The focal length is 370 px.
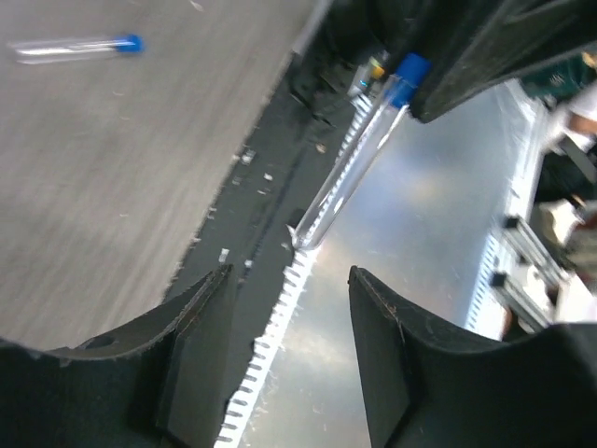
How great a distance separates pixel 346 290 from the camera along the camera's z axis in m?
0.42

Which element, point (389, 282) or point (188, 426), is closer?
point (188, 426)

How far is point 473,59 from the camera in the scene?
11.4 cm

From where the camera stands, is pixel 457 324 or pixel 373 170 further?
pixel 457 324

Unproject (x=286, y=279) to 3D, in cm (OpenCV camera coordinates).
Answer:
(-1.3, 5.4, 37.2)

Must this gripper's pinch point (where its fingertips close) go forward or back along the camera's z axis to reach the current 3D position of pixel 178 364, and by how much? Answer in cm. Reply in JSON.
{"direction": "back", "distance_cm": 7.5}

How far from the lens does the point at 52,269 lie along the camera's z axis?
252 mm

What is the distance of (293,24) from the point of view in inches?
15.03

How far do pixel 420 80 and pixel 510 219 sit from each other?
643 mm

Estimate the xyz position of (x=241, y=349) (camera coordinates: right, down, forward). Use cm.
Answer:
(-5.4, 11.5, 34.0)

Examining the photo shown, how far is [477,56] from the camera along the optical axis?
0.11 m

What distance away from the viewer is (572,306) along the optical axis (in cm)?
77.8

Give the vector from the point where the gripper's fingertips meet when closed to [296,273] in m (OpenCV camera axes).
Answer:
(0.000, 0.030, 0.230)

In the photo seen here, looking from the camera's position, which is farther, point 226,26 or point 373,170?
point 373,170

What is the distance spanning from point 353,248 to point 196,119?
0.22 meters

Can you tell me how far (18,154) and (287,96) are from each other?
0.24m

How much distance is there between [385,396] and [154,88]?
0.959ft

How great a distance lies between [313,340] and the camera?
39.3cm

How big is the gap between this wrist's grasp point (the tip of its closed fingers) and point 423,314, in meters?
0.07

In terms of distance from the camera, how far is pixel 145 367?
0.06 meters

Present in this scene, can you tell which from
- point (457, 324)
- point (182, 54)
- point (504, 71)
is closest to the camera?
point (504, 71)

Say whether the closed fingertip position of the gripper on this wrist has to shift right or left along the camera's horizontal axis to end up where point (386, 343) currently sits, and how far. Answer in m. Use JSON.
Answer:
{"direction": "right", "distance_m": 0.024}

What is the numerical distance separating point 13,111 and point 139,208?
101 mm

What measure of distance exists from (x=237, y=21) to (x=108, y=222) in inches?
8.59

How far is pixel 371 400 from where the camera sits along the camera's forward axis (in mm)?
102

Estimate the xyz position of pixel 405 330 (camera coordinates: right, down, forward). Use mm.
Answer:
(23, 23, 79)

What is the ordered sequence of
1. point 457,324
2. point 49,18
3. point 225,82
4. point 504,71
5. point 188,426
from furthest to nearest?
point 457,324 → point 225,82 → point 49,18 → point 504,71 → point 188,426
